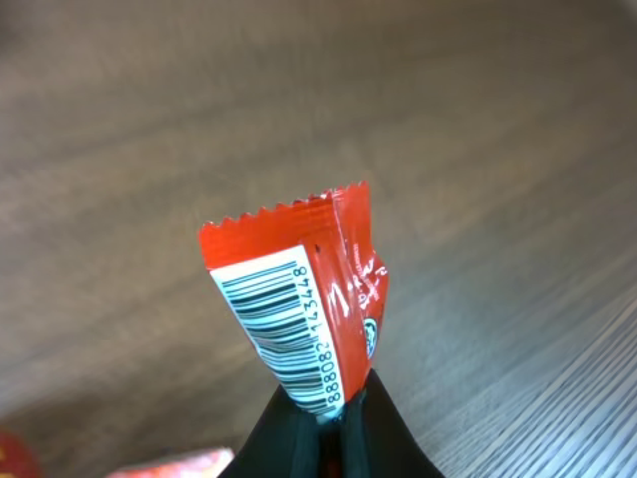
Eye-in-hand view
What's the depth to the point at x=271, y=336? around 7.1 cm
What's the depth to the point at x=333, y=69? around 35.1 cm
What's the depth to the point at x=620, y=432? around 28.6 cm
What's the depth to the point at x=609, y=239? around 35.9 cm
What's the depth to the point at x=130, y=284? around 24.1 cm
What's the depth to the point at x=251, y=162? around 29.4 cm
